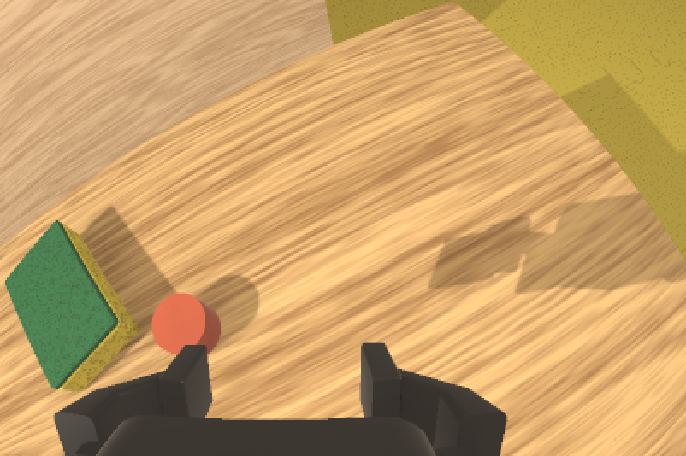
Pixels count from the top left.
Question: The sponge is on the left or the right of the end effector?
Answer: left

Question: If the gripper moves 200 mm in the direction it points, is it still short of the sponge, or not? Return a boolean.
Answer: false

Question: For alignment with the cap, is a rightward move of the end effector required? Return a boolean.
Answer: false

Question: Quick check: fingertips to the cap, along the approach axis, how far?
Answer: approximately 85 mm

